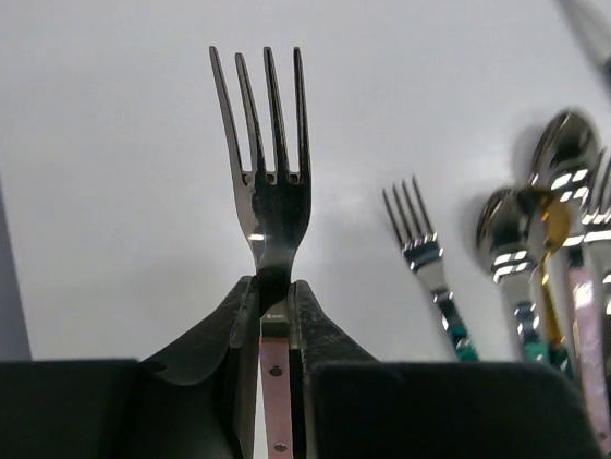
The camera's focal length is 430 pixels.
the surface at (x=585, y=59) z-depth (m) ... 0.269
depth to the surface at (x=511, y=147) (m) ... 0.275
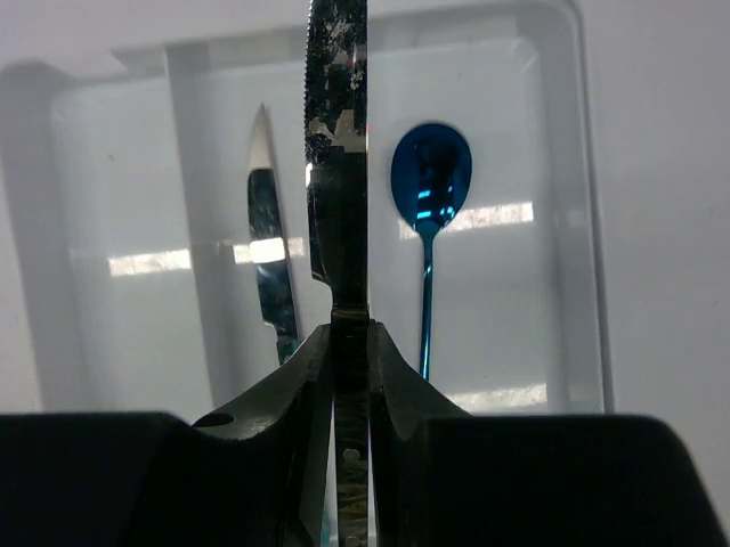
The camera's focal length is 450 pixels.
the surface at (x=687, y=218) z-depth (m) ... 0.238
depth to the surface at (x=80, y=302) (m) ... 0.247
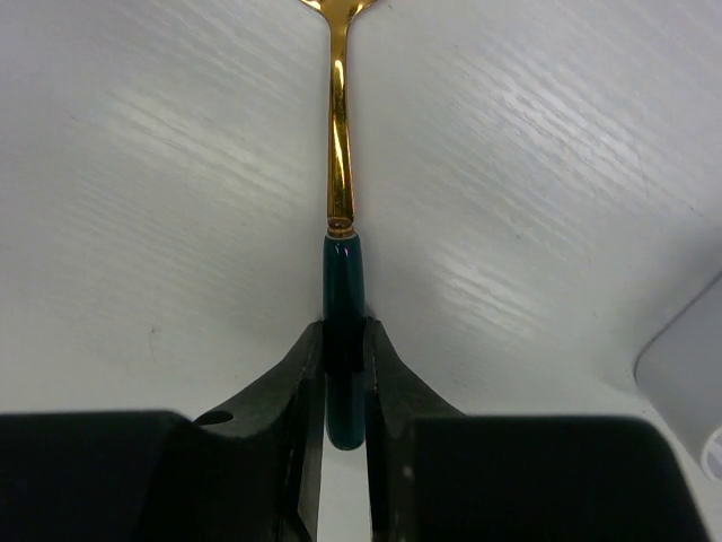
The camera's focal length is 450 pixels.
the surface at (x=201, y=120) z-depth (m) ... 0.118
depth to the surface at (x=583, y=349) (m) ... 0.150
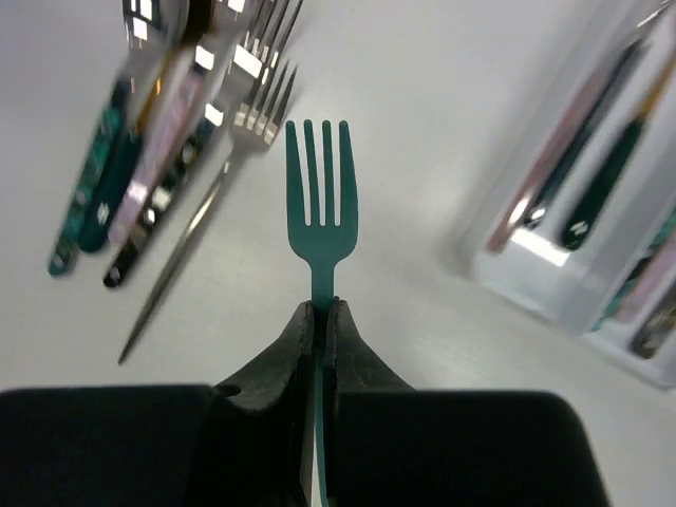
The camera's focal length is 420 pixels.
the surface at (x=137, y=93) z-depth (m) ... 0.247
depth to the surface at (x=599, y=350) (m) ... 0.271
